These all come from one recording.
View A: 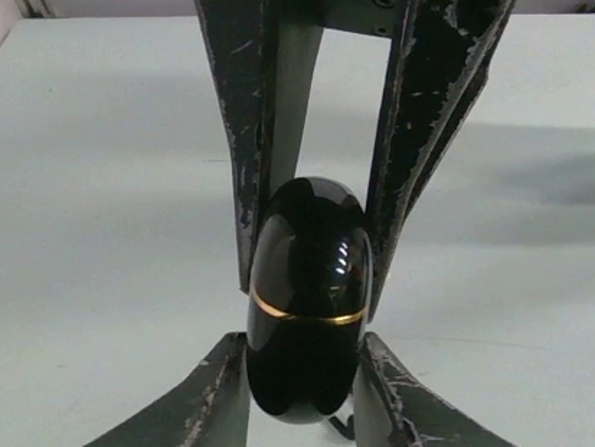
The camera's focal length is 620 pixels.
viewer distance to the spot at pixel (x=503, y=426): 42.2 centimetres
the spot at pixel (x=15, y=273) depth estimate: 55.4 centimetres
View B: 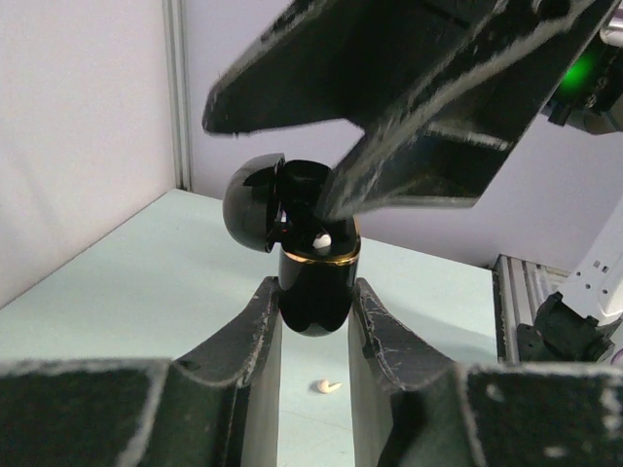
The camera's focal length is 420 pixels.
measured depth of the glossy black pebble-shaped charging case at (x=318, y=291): 11.9 centimetres
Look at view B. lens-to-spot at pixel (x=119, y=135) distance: 76.8 centimetres
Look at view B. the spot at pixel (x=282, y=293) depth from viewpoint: 12.6 centimetres
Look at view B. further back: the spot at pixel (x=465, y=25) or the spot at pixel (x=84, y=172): the spot at pixel (x=84, y=172)
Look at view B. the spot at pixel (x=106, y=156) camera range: 74.9 centimetres
